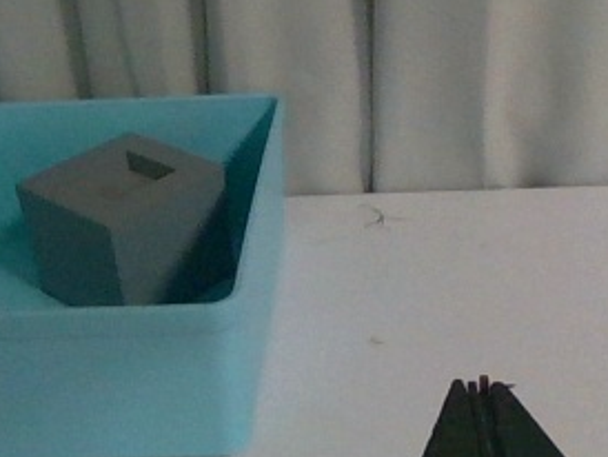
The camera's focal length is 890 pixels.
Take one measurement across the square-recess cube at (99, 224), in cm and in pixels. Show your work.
Actual span ~ 11.9 cm
Edges: (30, 233), (223, 210)
Apparent span = sqrt((223 - 30)**2 + (233 - 210)**2) = 194 px
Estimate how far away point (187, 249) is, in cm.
54.2
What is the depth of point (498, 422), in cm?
8.9
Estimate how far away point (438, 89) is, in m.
0.632
